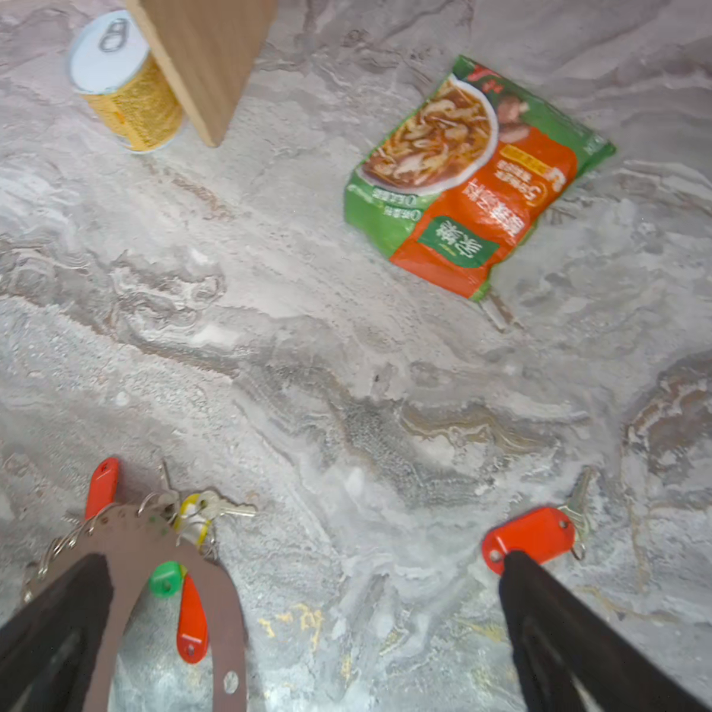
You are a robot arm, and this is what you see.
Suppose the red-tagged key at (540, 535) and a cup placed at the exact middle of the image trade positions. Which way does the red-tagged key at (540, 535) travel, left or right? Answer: Left.
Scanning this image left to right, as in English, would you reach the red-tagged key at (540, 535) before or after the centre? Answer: After.
